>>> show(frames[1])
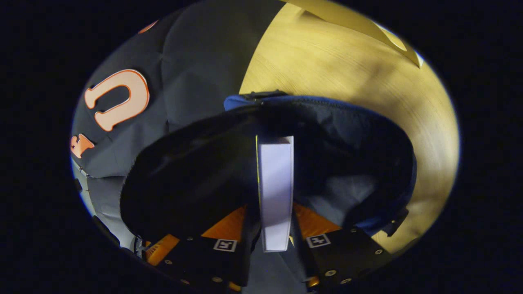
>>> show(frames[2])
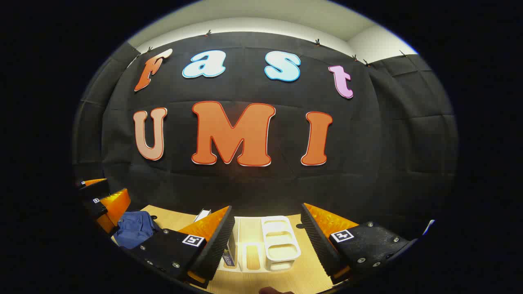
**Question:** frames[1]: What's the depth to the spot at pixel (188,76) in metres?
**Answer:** 0.335 metres

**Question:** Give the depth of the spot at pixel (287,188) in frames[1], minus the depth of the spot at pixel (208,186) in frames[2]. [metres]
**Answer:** -0.495 metres

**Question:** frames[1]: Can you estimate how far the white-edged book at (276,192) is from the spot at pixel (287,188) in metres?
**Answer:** 0.010 metres

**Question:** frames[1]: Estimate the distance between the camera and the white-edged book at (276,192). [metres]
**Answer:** 0.101 metres

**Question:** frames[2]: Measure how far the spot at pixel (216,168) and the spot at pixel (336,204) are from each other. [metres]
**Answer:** 0.749 metres

